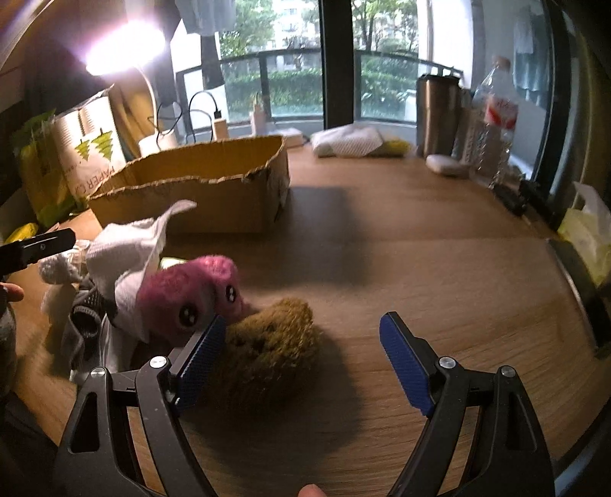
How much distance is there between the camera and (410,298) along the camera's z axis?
0.528 feet

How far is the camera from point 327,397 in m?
0.114

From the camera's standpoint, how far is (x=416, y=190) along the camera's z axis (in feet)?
0.919

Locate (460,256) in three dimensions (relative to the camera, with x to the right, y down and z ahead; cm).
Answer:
(15.0, 0.7, 18.6)

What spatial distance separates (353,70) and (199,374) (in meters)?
0.594

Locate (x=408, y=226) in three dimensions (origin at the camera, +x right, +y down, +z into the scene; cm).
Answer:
(10.9, -2.3, 22.4)

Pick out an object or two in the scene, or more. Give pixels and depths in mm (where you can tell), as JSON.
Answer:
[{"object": "brown furry toy", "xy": [271, 344], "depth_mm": 110}, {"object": "steel tumbler", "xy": [435, 115], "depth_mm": 311}, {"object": "folded white cloth", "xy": [347, 142], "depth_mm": 368}, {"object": "tissue bag", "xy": [588, 229]}, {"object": "water bottle", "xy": [492, 122]}]

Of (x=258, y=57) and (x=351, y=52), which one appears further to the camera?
(x=258, y=57)

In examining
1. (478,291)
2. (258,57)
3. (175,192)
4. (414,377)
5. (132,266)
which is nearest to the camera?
(414,377)

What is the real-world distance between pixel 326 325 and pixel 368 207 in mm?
155

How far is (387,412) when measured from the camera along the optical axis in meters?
0.102

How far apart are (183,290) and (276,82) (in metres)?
0.598

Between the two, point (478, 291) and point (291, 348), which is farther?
point (478, 291)

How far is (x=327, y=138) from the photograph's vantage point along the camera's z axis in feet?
1.260

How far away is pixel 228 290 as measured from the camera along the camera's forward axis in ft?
0.469

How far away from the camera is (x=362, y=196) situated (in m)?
0.275

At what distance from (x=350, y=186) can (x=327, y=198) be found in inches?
1.76

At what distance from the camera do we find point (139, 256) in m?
0.116
